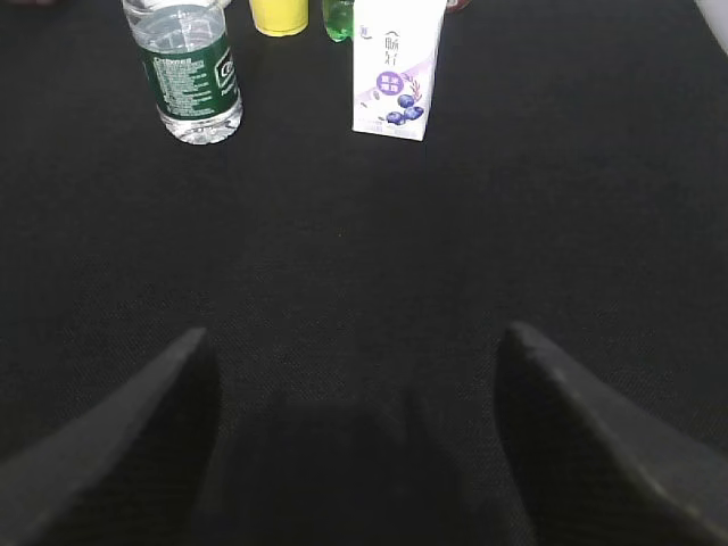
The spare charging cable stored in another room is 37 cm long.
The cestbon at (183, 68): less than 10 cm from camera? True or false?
false
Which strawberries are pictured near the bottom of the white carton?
They're blueberries, not strawberries.
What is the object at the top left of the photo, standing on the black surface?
It is a clear plastic water bottle with a green label.
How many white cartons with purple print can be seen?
Just one.
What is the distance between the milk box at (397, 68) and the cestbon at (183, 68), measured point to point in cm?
12.4 cm
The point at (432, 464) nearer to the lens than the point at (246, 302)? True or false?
true
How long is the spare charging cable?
37 cm.
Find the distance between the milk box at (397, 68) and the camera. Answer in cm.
32.4 cm
